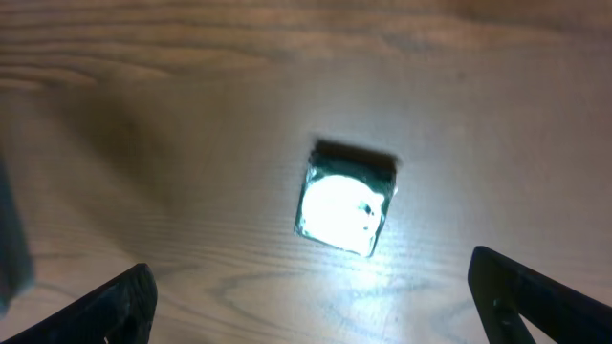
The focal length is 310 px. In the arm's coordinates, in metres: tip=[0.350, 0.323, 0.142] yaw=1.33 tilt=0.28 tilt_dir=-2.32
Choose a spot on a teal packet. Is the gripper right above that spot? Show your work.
Teal packet: pixel (349, 182)
Going straight down, the gripper lands at: (350, 169)
Offset right in the picture ≈ 0.000 m
Offset up in the picture ≈ -0.009 m
Picture right, in the arm's axes = (cos(yaw), sin(yaw)) = (cos(1.33), sin(1.33)) = (0.238, 0.971)
Picture up, in the arm's axes = (-sin(yaw), cos(yaw)) = (-0.971, 0.238)
Move = offset right * picture right + offset up * picture up = 0.000 * (0.238, 0.971) + (-0.009) * (-0.971, 0.238) = (0.009, -0.002) m
New position = tip + move = (0.350, 0.323) + (0.009, -0.002) = (0.359, 0.321) m
Distance to move = sqrt(0.009^2 + (-0.002)^2) = 0.009 m
Lined up (within 0.02 m)? 0.009 < 0.02, so yes
